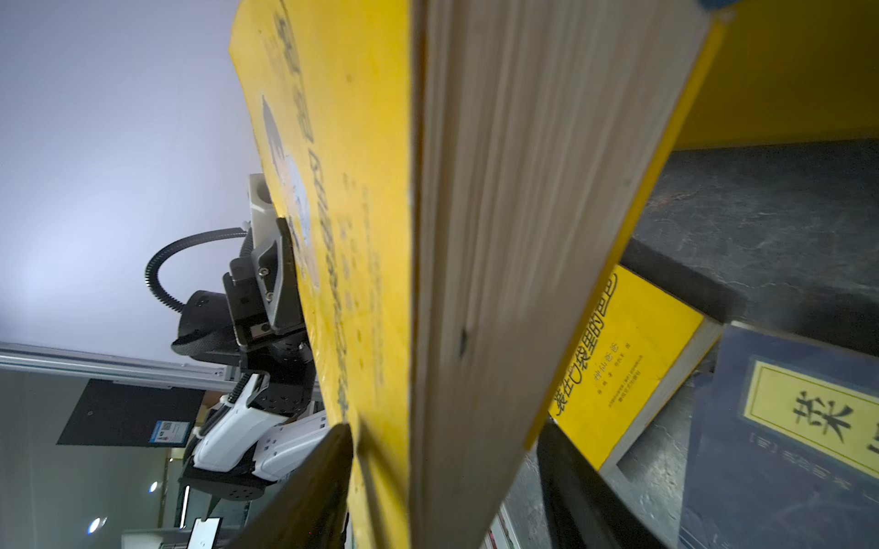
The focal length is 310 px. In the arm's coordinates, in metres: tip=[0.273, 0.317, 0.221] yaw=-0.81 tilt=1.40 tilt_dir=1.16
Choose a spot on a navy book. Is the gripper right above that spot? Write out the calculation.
Navy book: at (783, 458)
Where the gripper would land: (440, 440)
Gap right in the image ≈ 0.008 m
Gap up in the image ≈ 0.004 m
Image right, in the arm's axes = (cos(yaw), sin(yaw)) = (cos(-0.81), sin(-0.81)) = (0.689, -0.724)
Image up, in the arm's axes = (-sin(yaw), cos(yaw)) = (0.724, 0.689)
Move = gap right · image right + gap up · image up = 0.008 · (0.689, -0.724) + 0.004 · (0.724, 0.689) = (0.008, -0.003) m
Target = tip + move = (0.273, 0.317) + (0.008, -0.003) = (0.281, 0.314) m
Distance to move = √(0.008² + (-0.003)²) = 0.009 m
Lined up (within 0.02 m)? 0.009 < 0.02, so yes
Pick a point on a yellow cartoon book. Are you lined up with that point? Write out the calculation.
Yellow cartoon book: at (648, 338)
Where the gripper would land: (440, 440)
Gap right in the image ≈ -0.030 m, ignoring height (the point only appears right of the landing spot because of the viewpoint)
Gap up in the image ≈ 0.080 m
Image right, in the arm's axes = (cos(yaw), sin(yaw)) = (cos(-0.81), sin(-0.81)) = (0.689, -0.724)
Image up, in the arm's axes = (-sin(yaw), cos(yaw)) = (0.724, 0.689)
Move = gap right · image right + gap up · image up = -0.030 · (0.689, -0.724) + 0.080 · (0.724, 0.689) = (0.037, 0.077) m
Target = tip + move = (0.273, 0.317) + (0.037, 0.077) = (0.310, 0.394) m
Distance to move = √(0.037² + 0.077²) = 0.085 m
Lined up (within 0.02 m)? 0.085 ≥ 0.02, so no
